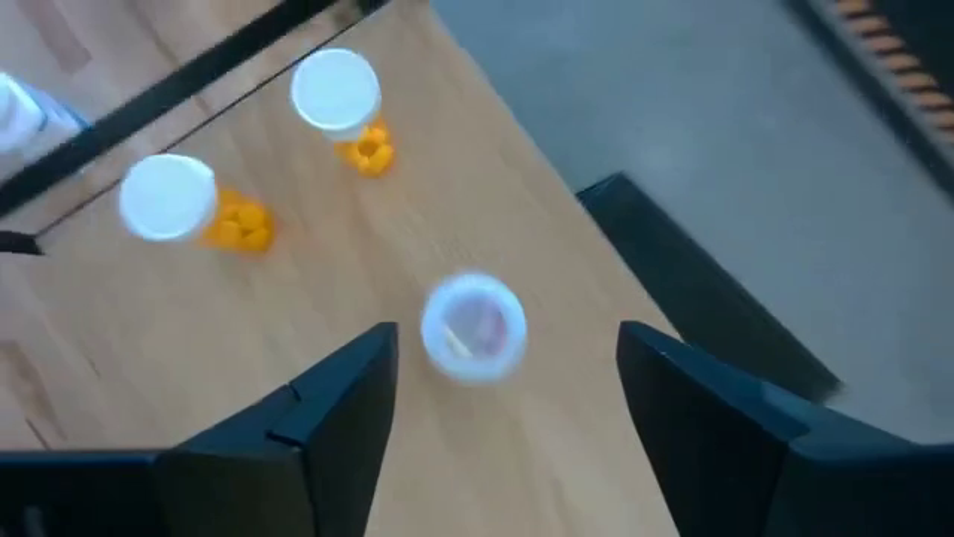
The arm's lateral step to align the jaws with the white cap near (336, 90) is six centimetres to the left.
With respect to the fingers, the white bottle near (40, 124) is located on the left.
The gripper's remaining advance to be level with the white bottle near (40, 124) is twenty-two centimetres.
The white cap near (336, 90) appears at a camera distance of fifteen centimetres.
